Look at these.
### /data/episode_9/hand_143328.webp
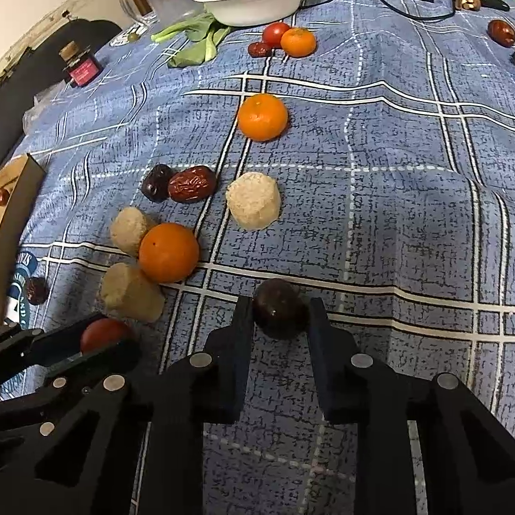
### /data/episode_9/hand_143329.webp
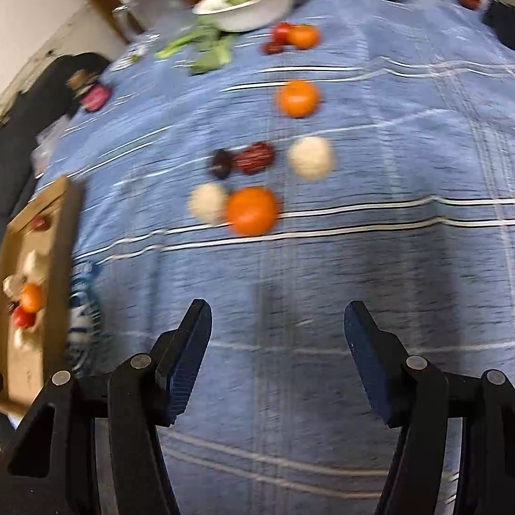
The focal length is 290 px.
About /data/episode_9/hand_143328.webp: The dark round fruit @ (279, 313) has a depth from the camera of 0.11 m.
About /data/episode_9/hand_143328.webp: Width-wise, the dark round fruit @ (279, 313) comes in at 0.02 m.
